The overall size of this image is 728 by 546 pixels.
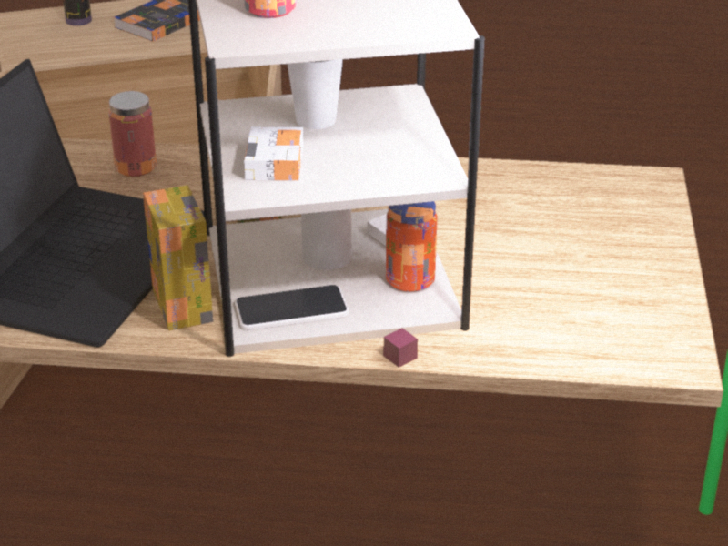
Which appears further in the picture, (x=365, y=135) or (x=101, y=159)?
(x=101, y=159)

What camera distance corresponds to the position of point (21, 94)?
6.742 ft

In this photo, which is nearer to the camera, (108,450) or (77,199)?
(77,199)

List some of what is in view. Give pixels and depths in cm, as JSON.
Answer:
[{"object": "laptop", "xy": [61, 230], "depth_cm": 206.3}, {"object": "jar", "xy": [411, 246], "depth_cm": 188.0}]

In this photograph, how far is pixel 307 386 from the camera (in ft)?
10.464

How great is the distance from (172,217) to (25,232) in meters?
0.352

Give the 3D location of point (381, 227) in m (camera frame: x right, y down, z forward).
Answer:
(0.026, -0.067, 2.032)

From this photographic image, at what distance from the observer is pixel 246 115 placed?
1924mm

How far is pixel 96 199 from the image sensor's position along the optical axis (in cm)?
214.0

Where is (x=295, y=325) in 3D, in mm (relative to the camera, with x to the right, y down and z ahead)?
(-92, 70, 1863)

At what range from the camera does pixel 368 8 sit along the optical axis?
67.49 inches

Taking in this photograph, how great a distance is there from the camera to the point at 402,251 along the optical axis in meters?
1.888

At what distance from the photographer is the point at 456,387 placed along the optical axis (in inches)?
71.31

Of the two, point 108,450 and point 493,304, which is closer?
point 493,304

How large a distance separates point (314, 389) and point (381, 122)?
136.5 centimetres

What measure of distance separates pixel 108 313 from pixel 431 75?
9.184 ft

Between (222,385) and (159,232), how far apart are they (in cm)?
144.0

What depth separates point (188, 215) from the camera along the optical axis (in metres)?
1.813
